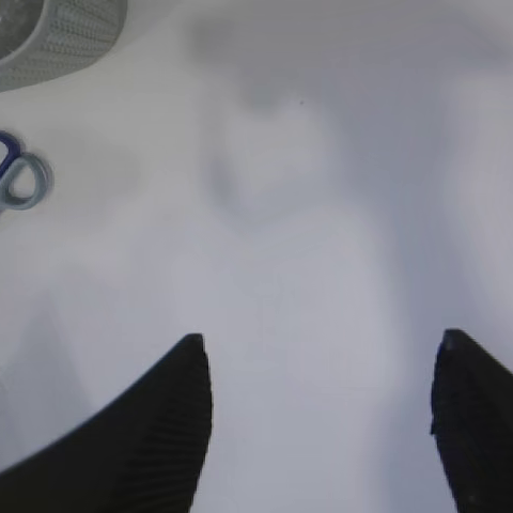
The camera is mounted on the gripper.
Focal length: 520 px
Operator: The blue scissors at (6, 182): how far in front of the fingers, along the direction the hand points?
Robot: 220 mm
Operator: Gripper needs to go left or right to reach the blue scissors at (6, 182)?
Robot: Left
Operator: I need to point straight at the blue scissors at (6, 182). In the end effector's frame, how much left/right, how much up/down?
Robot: Left: 190 mm; down: 33 mm
